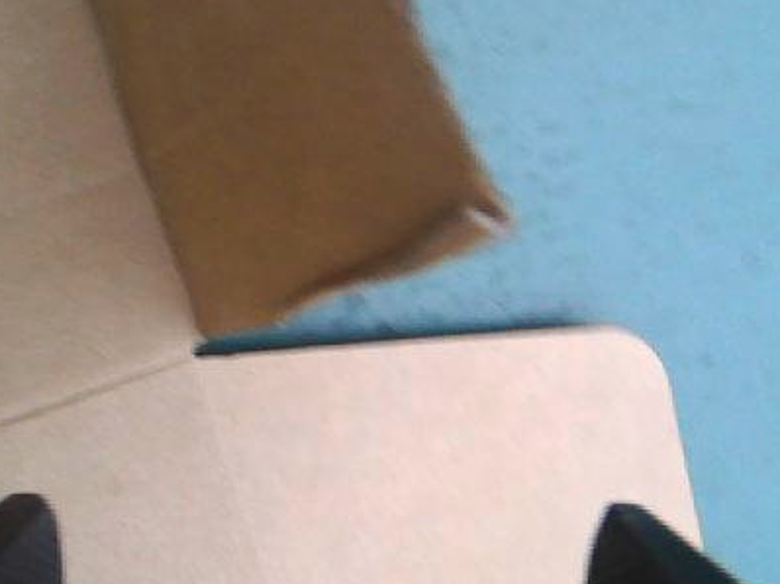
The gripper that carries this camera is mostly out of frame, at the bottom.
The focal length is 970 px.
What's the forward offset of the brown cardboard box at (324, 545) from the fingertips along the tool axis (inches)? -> approx. 2.8 inches
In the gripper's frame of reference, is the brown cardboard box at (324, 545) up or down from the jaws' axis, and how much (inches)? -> down 1.8 inches
